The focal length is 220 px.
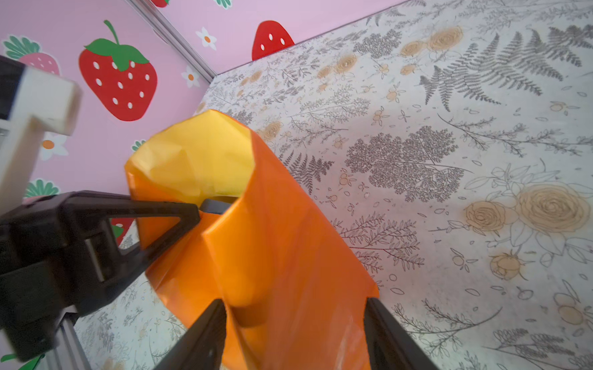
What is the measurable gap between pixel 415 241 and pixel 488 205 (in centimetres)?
6.8

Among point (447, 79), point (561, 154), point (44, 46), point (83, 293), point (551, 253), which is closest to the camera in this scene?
point (83, 293)

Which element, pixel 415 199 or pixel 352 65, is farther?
pixel 352 65

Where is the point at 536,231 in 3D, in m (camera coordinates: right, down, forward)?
(0.189, 0.035, 0.177)

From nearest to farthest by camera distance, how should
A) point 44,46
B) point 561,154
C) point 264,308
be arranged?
1. point 264,308
2. point 561,154
3. point 44,46

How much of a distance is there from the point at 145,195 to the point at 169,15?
2.310ft

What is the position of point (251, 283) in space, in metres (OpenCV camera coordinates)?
(-0.018, 0.036, 0.088)

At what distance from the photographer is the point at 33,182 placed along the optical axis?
19.00 inches

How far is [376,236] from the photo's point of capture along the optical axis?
0.785 feet

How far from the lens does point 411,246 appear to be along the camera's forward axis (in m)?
0.218

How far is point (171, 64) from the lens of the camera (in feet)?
2.273

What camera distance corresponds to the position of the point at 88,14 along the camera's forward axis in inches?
21.11

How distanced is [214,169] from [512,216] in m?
0.245

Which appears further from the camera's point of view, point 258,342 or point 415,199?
point 415,199

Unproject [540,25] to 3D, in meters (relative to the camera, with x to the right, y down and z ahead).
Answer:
(0.270, -0.164, 0.250)

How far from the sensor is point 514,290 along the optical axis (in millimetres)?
169

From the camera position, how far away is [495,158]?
21.4cm

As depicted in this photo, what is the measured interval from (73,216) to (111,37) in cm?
68.5

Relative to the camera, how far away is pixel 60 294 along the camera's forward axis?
117 millimetres

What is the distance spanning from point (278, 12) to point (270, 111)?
0.242 meters

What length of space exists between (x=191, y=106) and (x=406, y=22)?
0.648 m

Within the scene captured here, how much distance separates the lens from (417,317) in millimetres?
192

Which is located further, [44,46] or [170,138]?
[44,46]
